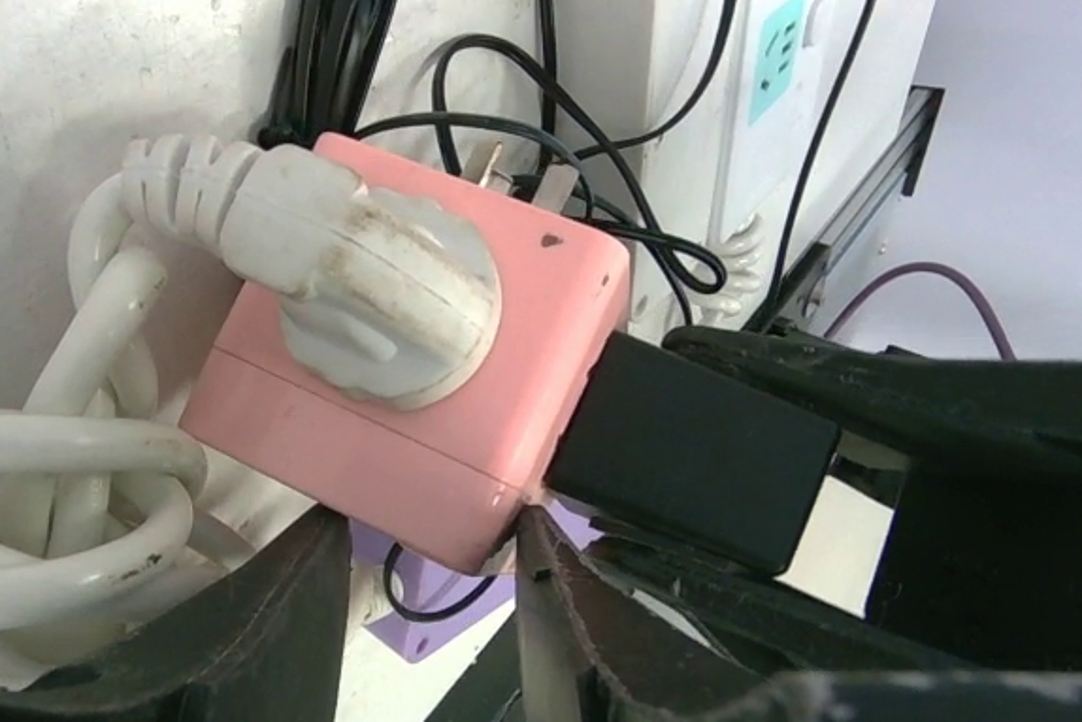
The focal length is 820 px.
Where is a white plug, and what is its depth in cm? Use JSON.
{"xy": [379, 272], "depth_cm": 10.8}
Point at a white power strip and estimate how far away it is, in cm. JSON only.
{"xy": [634, 8], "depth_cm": 19.4}
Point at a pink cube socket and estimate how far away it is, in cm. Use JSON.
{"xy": [428, 472], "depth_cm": 12.7}
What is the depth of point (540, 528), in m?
0.124
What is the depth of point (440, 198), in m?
0.133
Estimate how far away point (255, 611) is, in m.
0.093
